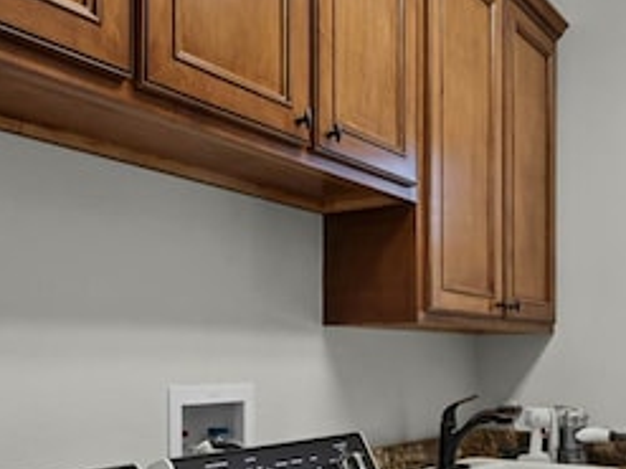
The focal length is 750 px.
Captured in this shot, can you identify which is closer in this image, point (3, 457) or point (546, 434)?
point (3, 457)

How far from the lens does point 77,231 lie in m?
1.53

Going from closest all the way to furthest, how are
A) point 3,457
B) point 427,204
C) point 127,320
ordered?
point 3,457 → point 127,320 → point 427,204

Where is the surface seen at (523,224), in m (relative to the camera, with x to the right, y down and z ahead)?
(0.72, -0.03, 2.48)

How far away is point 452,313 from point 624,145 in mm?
1055

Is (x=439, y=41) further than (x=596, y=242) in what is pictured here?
No

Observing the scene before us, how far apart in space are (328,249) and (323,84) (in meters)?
0.61

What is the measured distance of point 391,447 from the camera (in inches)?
90.8

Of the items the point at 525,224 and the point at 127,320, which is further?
the point at 525,224

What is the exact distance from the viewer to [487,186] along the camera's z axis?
7.52ft

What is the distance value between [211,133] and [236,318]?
1.95 ft

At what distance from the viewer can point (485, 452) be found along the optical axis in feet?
8.65

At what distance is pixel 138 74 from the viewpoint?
1.24 metres

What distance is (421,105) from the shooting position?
1.99 meters

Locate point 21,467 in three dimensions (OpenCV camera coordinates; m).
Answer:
(-0.52, 0.42, 1.37)

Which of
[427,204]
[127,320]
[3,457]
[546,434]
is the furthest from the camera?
[546,434]

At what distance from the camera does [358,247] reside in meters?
2.06

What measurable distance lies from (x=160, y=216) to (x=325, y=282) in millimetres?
581

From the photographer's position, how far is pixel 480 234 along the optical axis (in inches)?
87.6

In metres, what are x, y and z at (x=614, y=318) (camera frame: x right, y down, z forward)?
(1.07, 0.30, 2.53)

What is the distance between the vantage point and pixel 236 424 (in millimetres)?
1794

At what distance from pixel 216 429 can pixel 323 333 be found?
1.56ft

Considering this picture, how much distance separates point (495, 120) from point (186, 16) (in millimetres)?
1287
